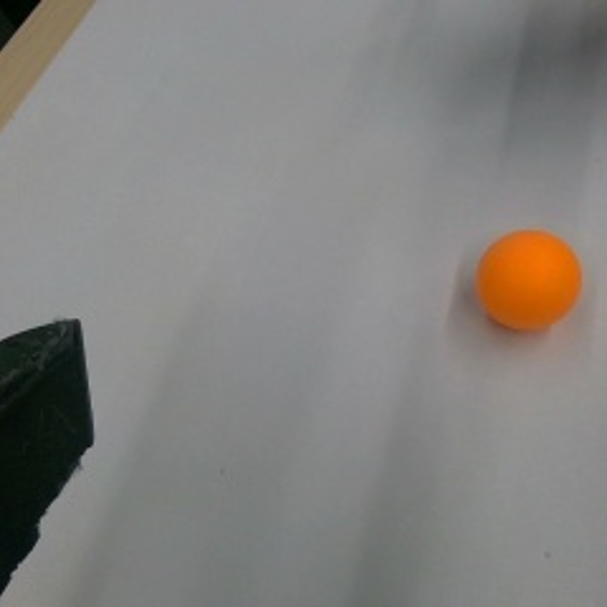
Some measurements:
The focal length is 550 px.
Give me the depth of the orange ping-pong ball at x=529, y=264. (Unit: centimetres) 21.0cm
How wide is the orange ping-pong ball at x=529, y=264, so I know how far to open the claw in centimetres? 3.8cm
